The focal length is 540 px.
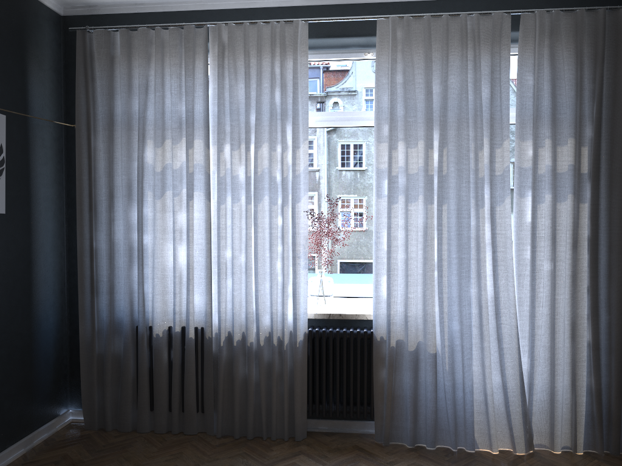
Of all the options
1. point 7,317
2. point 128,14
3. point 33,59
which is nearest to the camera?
point 7,317

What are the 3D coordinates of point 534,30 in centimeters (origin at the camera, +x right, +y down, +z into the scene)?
(140, -132, 337)

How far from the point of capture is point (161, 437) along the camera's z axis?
12.0 feet

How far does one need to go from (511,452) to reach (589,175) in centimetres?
181

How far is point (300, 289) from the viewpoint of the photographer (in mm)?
3561

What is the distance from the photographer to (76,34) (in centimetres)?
365

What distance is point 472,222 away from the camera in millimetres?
3432

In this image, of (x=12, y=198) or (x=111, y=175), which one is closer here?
(x=12, y=198)

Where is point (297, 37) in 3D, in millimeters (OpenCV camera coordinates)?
(-88, -1320, 3476)

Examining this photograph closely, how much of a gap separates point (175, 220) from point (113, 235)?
0.47m

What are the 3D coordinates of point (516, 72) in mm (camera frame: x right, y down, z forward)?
(1432, -1182, 3762)

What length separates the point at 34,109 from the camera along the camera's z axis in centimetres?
356

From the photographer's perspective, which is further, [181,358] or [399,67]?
[181,358]

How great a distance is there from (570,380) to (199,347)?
244cm

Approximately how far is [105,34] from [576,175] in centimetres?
321

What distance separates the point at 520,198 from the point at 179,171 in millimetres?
2240

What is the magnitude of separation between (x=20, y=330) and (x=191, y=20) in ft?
7.76

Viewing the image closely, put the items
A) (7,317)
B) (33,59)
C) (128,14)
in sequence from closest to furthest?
(7,317)
(33,59)
(128,14)

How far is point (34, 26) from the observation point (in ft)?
11.7

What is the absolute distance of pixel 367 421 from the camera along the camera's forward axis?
147 inches

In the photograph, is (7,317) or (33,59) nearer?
(7,317)

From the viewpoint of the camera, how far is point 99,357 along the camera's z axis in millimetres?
3787

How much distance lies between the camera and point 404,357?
139 inches
